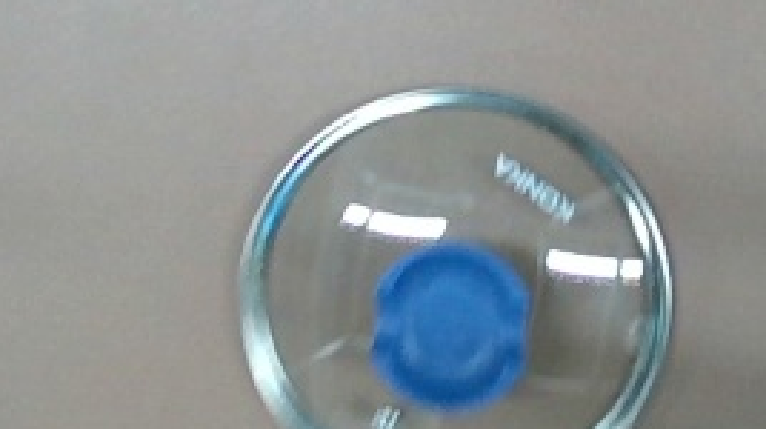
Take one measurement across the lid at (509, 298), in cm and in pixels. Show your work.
Real span ≈ 17.6 cm
Edges: (241, 298), (670, 298)
Apparent span = 670 - 241 = 429 px
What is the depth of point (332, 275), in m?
0.458
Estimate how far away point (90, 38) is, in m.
0.456
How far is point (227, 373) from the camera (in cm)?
46.5
